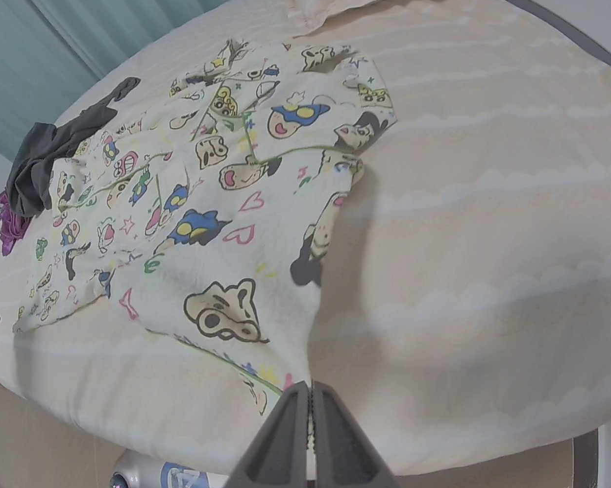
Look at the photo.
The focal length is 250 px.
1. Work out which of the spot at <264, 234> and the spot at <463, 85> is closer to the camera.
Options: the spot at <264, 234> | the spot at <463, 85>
the spot at <264, 234>
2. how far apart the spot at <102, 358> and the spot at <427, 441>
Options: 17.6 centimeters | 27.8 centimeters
27.8 centimeters
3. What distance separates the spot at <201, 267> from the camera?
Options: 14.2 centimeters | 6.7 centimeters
14.2 centimeters
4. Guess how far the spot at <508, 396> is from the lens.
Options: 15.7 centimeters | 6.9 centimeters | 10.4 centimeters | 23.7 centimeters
10.4 centimeters
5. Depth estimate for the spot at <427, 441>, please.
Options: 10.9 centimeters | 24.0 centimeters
10.9 centimeters
